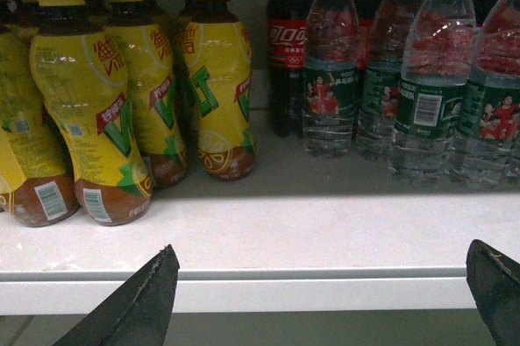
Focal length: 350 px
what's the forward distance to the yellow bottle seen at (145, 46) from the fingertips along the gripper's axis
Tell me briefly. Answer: It's 25.9cm.
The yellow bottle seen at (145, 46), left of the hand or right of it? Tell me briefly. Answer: I'm going with left.
